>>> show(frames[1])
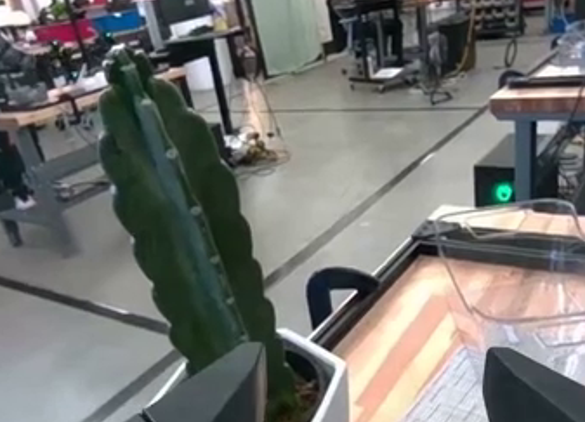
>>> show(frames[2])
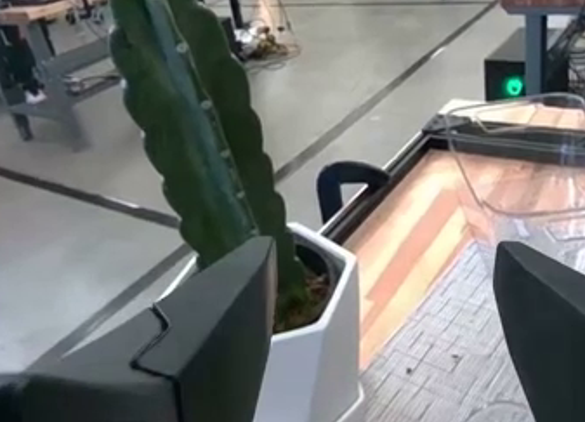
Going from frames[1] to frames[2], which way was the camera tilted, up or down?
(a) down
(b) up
a
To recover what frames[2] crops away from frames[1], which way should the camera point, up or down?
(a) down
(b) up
b
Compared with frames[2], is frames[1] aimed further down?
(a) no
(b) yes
a
